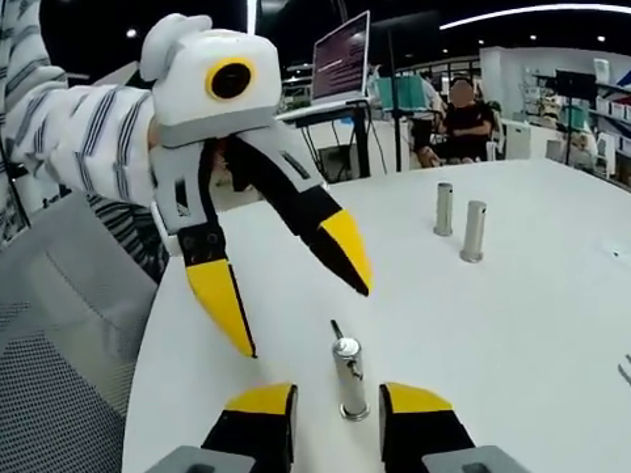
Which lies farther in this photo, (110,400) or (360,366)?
(110,400)

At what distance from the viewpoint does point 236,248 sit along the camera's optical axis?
37.9 centimetres

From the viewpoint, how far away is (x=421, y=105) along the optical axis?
62.95 inches

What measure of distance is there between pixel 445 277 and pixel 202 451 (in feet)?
0.84

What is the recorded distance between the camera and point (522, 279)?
0.22 m

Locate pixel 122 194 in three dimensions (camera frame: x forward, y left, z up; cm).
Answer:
(18.6, 15.7, 3.8)

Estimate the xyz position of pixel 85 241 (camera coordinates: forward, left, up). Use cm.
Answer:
(24.6, 27.3, 0.2)

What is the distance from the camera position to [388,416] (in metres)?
0.08

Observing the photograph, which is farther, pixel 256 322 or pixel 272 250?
pixel 272 250

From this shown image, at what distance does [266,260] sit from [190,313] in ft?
0.38

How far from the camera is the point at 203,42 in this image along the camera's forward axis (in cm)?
10.7

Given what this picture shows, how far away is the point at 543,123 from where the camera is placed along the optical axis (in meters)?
2.76

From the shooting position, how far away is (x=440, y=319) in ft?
0.67

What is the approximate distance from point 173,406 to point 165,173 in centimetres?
16.3

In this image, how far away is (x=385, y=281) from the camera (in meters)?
0.26

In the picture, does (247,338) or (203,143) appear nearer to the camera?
(247,338)

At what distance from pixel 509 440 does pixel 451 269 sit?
0.612 ft
